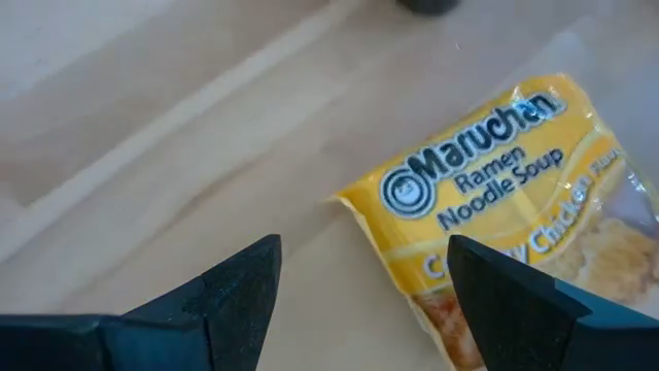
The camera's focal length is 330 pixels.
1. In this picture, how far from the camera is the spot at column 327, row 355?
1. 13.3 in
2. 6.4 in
2
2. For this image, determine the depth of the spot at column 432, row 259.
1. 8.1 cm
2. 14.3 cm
2
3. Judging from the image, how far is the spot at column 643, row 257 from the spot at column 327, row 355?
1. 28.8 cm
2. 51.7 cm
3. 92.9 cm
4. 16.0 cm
4
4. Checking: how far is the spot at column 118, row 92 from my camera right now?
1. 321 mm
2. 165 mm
2
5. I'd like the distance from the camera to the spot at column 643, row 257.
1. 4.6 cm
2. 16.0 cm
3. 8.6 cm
2
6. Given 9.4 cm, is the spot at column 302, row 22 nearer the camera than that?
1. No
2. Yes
1
